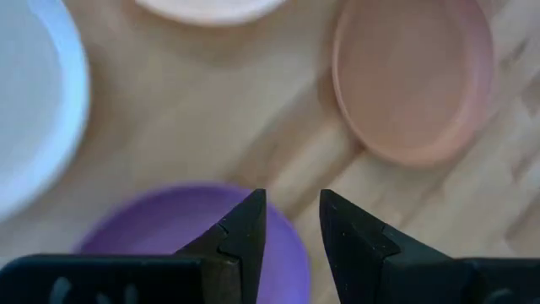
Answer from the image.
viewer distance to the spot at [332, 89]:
25.7 centimetres
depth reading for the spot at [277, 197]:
25.3 centimetres
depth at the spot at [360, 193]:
27.9 centimetres
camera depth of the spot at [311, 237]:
26.8 centimetres
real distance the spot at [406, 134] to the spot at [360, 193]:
8.0 centimetres
